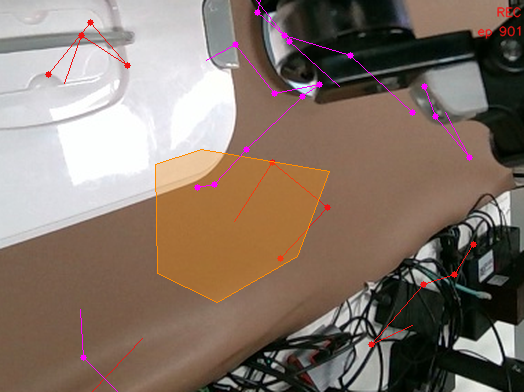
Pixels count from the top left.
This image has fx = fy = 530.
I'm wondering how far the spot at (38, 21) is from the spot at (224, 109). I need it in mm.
162 millimeters
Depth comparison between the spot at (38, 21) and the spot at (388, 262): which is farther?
The spot at (388, 262)
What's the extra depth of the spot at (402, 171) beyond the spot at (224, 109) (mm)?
503 millimeters
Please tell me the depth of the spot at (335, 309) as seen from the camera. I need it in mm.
852 millimeters
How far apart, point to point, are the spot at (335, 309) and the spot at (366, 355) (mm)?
126 millimeters
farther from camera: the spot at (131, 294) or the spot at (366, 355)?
The spot at (366, 355)
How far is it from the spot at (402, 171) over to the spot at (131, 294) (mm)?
552 millimeters
